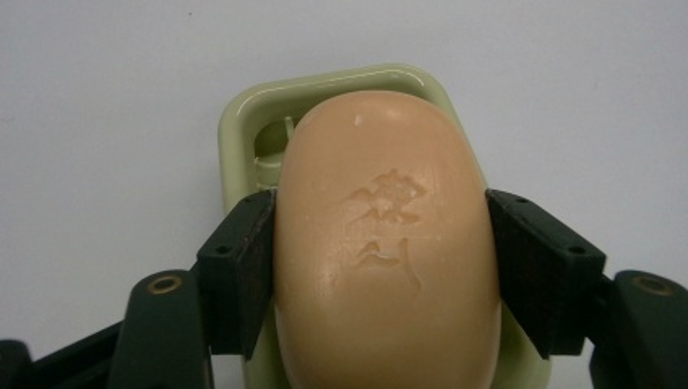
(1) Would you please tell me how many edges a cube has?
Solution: A cube has twelve edges.
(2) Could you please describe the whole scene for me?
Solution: A smooth, peach-coloured bar of soap with markings pressed into its top sits in a pale green dish on a plain, light surface. Two dark gripper fingers reach in from the left and right, on either side of the soap.
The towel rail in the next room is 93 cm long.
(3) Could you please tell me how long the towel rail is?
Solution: 93 cm.
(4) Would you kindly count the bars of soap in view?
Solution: One bar.
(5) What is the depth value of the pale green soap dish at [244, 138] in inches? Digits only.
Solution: 5.0
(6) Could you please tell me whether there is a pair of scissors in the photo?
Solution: No, there isn't.
